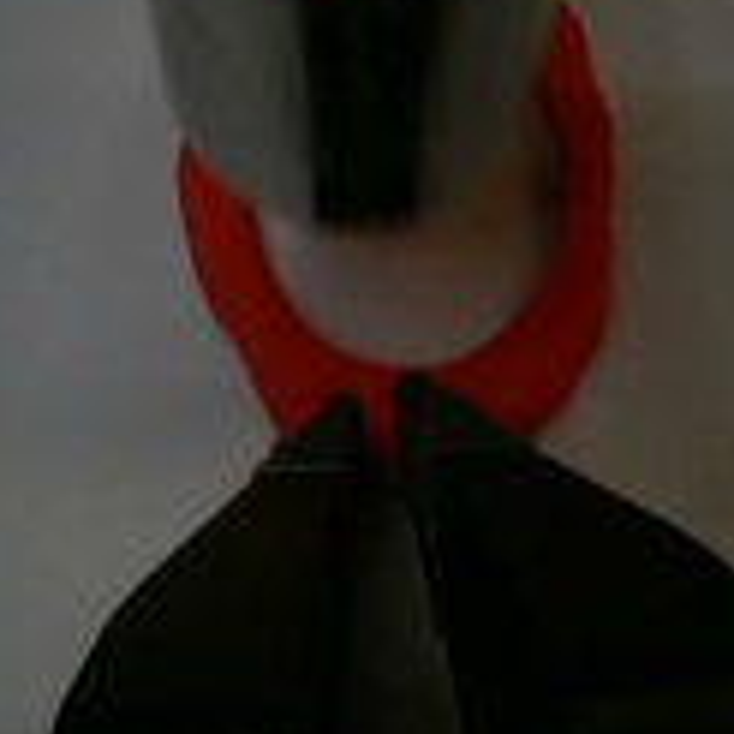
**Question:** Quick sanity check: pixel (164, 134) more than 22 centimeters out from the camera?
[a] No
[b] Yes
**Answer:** a

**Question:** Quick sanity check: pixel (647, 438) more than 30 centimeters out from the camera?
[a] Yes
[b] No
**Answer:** b

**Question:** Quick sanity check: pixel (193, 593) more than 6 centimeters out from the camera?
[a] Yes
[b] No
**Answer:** a

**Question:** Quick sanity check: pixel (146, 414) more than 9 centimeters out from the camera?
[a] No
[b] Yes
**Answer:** b

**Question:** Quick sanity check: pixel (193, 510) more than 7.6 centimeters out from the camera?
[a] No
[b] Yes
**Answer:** b

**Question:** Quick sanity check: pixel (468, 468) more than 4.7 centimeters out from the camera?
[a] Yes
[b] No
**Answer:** a

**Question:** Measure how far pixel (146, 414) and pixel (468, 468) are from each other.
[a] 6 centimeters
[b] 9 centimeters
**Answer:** a

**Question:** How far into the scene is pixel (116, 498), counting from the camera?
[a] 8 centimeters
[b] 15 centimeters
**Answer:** b

